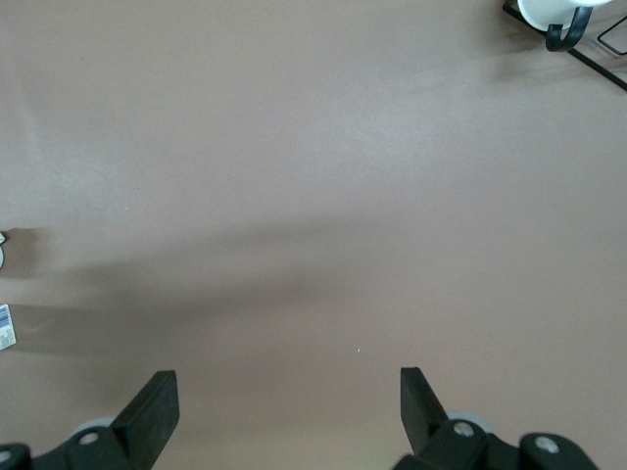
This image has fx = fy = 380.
### The point at (42,413) — depth?
A: 67.5 cm
B: 129.5 cm
C: 248.4 cm
D: 35.2 cm
A

### Let me know the depth of the point at (508,249).
A: 111.2 cm
B: 215.5 cm
C: 57.4 cm
D: 417.4 cm
C

### The point at (263,162) is how far from the camera?
A: 27.3 cm
B: 120.0 cm
C: 13.0 cm
D: 57.3 cm
D

### How far is the point at (556,350) located from the point at (508,249)?
A: 26.1 cm
B: 13.3 cm
C: 36.7 cm
D: 18.6 cm
D

### need distance the point at (177,148) to the point at (476,164)
A: 44.8 cm
B: 29.0 cm
C: 69.3 cm
D: 18.8 cm
A

### Please report the distance between the lens and the point at (476,164).
A: 27.2 cm
B: 6.5 cm
C: 13.3 cm
D: 55.4 cm
D

### how far between the point at (580,129) and the point at (263,162)
A: 25.4 cm
B: 7.7 cm
C: 46.2 cm
D: 14.0 cm
C

